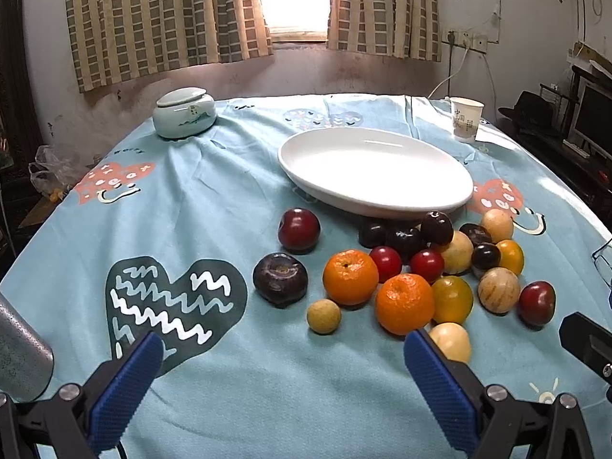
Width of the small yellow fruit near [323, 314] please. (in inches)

1.0 in.

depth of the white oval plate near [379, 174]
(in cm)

38.0 cm.

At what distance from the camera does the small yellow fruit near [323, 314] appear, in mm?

206 mm.

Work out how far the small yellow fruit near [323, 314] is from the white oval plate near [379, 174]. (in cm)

25.0 cm.

